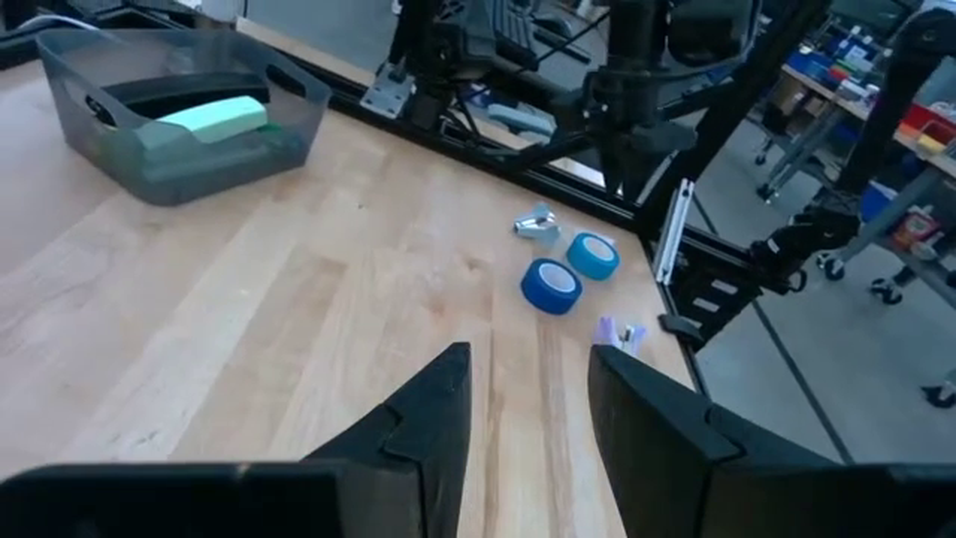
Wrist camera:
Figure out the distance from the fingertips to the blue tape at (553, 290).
382 millimetres.
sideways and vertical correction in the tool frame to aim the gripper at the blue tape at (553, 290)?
60 millimetres right, then 126 millimetres down.
